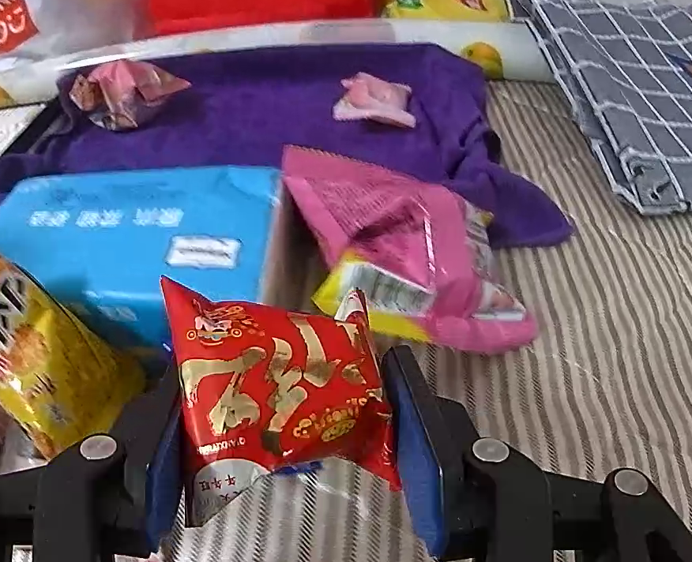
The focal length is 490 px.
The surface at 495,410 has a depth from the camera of 0.195 meters.
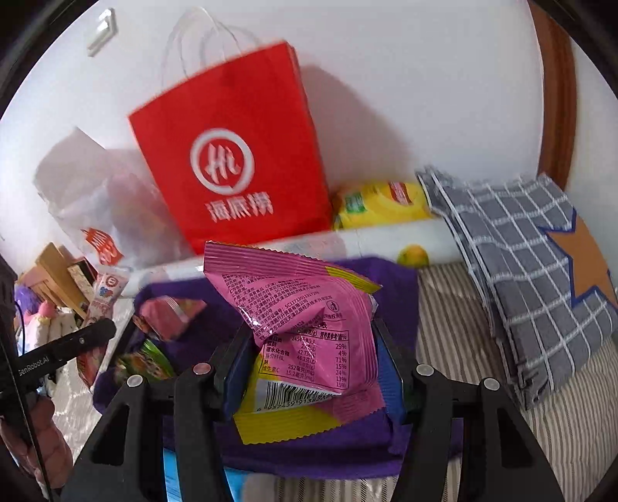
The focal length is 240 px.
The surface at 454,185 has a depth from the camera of 0.244 meters.
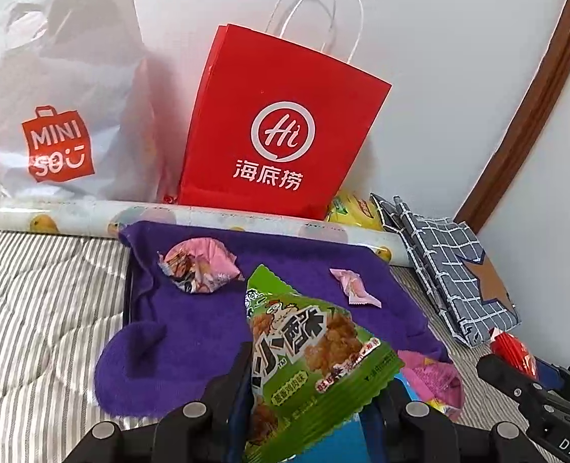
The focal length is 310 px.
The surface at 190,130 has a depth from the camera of 0.397 meters.
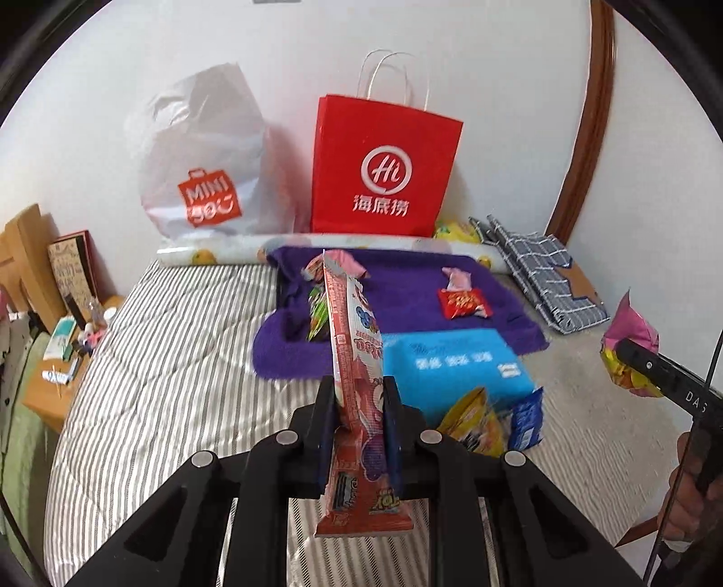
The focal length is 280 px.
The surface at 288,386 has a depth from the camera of 0.251 meters.
